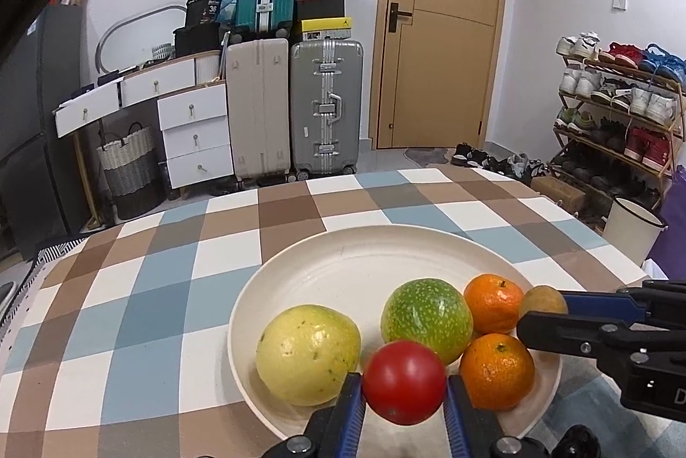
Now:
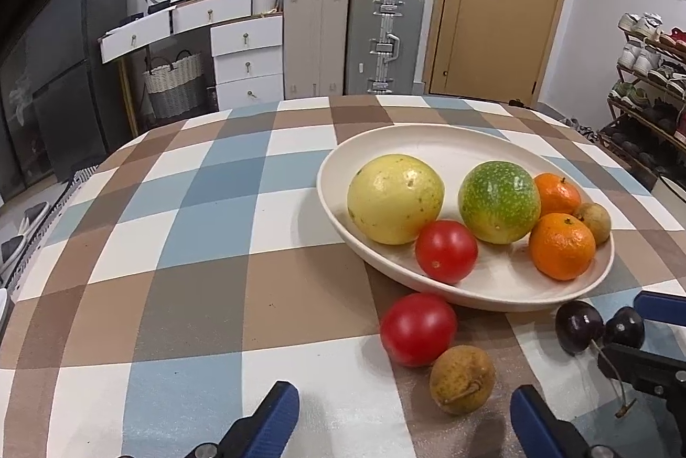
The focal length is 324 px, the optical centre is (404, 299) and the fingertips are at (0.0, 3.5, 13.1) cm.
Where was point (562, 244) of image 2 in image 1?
[494, 376]
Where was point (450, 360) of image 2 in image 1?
out of view
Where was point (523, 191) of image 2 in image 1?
[450, 312]
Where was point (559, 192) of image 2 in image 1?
[498, 299]
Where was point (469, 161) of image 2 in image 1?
[397, 263]
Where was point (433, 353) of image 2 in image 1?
out of view
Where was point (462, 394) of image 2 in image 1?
out of view
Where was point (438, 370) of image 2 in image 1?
out of view
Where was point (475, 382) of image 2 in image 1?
out of view
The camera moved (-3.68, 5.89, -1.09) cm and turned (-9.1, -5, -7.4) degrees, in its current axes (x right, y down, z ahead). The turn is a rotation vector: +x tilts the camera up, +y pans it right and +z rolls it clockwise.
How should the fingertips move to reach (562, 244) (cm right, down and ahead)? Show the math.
Same point in image 1: (494, 376)
Lens distortion: too large to triangulate
Depth ≈ 18.7 cm
Right of the camera ≈ 10.1 cm
Down from the camera ≈ -3.5 cm
From the fingertips = (right, down, depth) − fingertips = (10.1, -3.5, 18.7) − (0.0, 3.5, 13.1) = (10.1, -7.0, 5.6) cm
Is that point where the fingertips would close? no
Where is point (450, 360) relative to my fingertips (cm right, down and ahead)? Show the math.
Same point in image 1: out of view, so can't triangulate
Depth ≈ 13.8 cm
Right of the camera = (x − centre x) × depth ÷ focal length = (450 − 404) × 13.8 ÷ 324 = 2.0 cm
Down from the camera = (y − centre y) × depth ÷ focal length = (360 − 299) × 13.8 ÷ 324 = 2.6 cm
From the fingertips = (right, down, depth) − fingertips = (2.0, 2.6, 13.8) − (0.0, 3.5, 13.1) = (2.0, -0.9, 0.7) cm
Is that point where the fingertips would close? maybe
